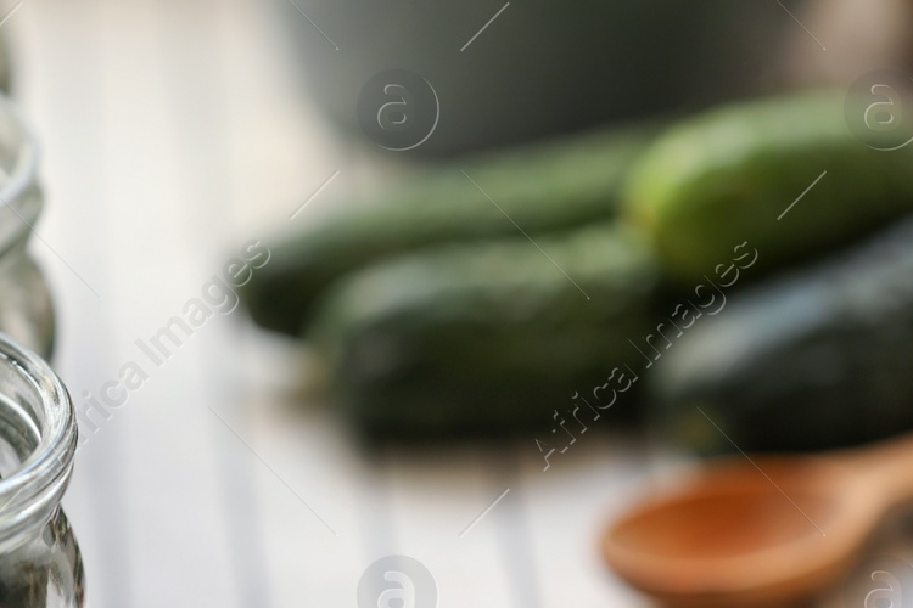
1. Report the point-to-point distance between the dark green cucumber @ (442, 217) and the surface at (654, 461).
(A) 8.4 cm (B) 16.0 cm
A
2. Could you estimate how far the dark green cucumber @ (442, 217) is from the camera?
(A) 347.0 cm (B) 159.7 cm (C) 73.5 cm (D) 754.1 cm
C
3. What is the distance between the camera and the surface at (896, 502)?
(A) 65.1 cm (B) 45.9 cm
A
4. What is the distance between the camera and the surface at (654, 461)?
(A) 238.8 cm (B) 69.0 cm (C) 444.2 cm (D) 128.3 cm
B
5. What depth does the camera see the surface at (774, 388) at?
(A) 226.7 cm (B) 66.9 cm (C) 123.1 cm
B
